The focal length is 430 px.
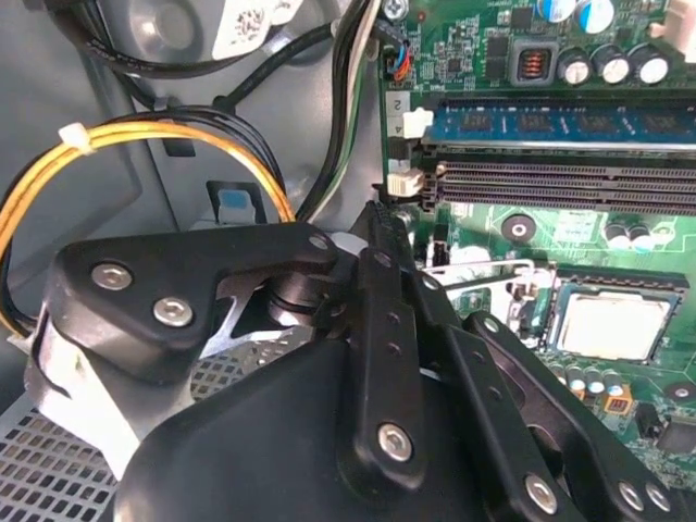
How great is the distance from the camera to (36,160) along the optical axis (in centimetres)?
10.4

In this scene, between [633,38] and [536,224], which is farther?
[536,224]

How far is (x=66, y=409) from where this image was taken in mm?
75

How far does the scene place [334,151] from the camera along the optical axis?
150mm

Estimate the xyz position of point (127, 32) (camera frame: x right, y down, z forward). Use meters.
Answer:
(-0.082, -0.085, 0.161)

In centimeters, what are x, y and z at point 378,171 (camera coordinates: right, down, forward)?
(1.2, -3.3, 16.7)

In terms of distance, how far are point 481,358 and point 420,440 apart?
0.036 metres

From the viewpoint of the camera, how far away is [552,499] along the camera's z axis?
6.6 centimetres

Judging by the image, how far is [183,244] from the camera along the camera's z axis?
0.088 m

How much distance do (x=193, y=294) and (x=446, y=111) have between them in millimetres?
91

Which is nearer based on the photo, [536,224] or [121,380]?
[121,380]

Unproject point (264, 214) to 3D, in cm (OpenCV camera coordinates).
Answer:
(-3.7, -1.9, 19.6)

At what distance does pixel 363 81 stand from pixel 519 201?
0.214 feet

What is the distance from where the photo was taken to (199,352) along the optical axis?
73 mm

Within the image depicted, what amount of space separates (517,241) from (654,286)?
5.0 centimetres

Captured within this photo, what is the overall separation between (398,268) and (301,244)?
0.028 metres

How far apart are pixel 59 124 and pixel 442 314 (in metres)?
0.143

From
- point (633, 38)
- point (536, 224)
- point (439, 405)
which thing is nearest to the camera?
point (439, 405)

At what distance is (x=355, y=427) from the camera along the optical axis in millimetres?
64

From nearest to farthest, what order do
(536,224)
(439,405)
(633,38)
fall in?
(439,405), (633,38), (536,224)

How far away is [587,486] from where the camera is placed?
0.276 ft

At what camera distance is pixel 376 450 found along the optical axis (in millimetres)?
61

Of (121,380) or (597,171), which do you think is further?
(597,171)
